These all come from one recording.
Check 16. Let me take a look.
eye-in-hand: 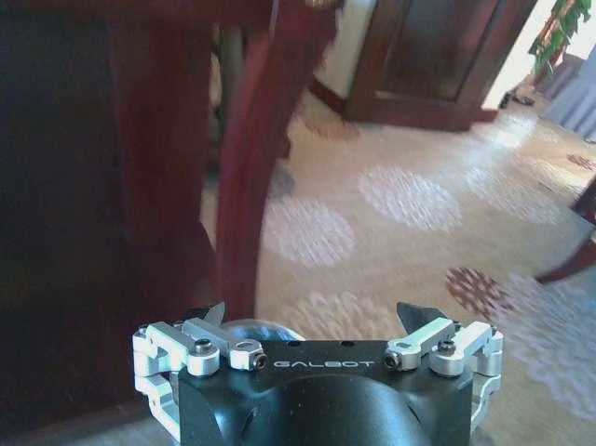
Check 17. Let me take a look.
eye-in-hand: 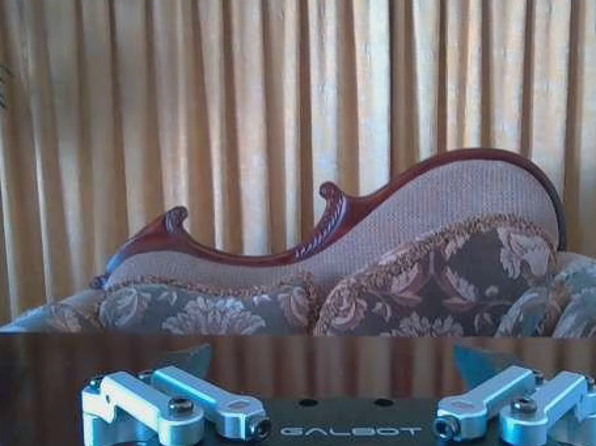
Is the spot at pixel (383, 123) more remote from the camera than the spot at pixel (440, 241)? Yes.
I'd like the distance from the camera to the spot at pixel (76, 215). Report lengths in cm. About 250.5 centimeters.
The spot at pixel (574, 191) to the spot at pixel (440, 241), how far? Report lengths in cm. About 108.8 centimeters.
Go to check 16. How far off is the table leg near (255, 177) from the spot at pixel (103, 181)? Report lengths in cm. About 45.9 centimeters.
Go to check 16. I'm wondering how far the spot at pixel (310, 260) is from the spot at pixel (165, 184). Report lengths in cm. About 46.1 centimeters.
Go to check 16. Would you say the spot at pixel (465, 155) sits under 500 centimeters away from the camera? Yes.
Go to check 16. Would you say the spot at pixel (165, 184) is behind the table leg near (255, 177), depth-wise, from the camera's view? Yes.
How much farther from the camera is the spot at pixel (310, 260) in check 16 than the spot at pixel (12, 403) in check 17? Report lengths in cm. 58.1 centimeters.
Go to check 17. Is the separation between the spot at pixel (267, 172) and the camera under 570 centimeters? Yes.
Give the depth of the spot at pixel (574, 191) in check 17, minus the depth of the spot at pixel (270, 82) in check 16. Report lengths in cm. 187.7 centimeters.
